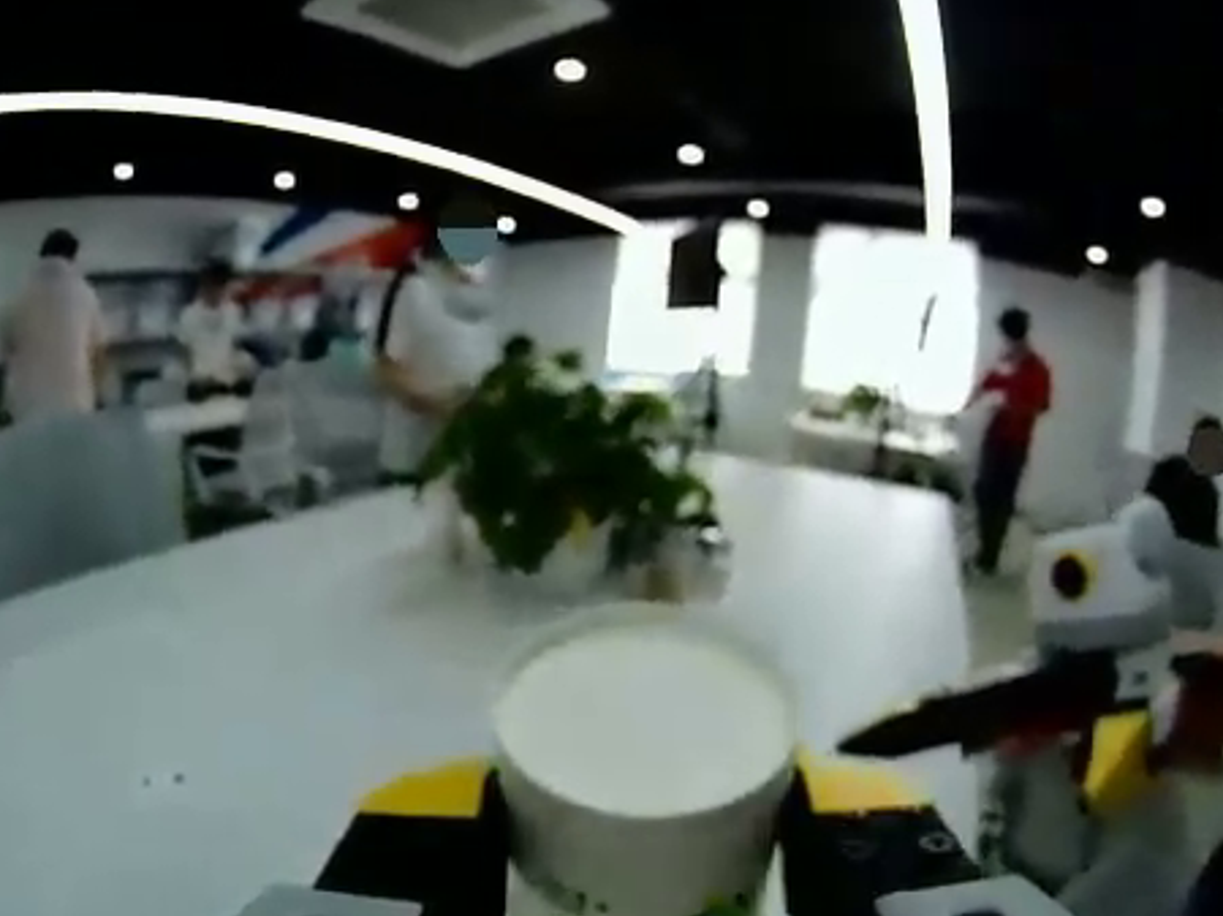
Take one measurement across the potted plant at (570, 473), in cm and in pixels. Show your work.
Physical span ≈ 33.0 cm
Edge pixels: (471, 394), (666, 551)
Span in pixels = √((666 - 471)² + (551 - 394)²) = 250 px
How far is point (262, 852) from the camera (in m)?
0.304
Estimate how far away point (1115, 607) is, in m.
0.205
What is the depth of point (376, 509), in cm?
110.8
